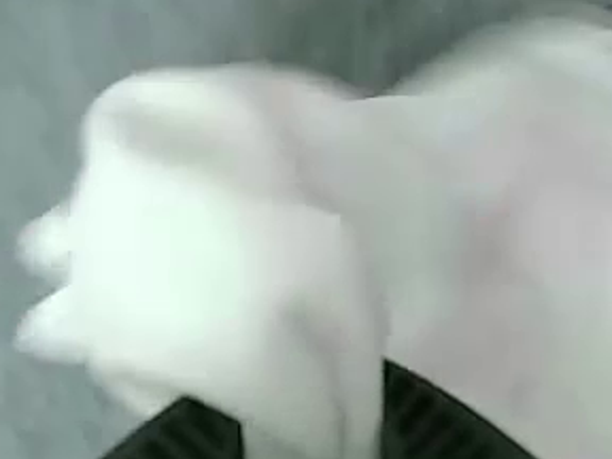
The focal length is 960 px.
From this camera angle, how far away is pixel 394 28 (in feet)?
0.973

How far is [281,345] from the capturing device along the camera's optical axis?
0.126 m

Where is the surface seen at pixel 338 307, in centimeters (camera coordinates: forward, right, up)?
(13.1, 0.4, -1.0)

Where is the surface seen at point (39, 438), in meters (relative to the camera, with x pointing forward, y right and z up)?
(0.330, -0.088, -0.070)

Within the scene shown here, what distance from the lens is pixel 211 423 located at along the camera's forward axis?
0.395ft

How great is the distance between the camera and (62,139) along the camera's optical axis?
325mm

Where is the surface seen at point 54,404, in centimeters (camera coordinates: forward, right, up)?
(32.7, -8.3, -5.8)

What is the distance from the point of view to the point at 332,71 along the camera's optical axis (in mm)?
302

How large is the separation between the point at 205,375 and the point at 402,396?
1.04 inches

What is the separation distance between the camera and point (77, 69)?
32.4cm

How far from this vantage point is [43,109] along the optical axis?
1.072 ft

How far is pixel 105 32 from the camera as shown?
32.1 cm

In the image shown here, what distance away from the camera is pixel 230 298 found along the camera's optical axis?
0.420 feet
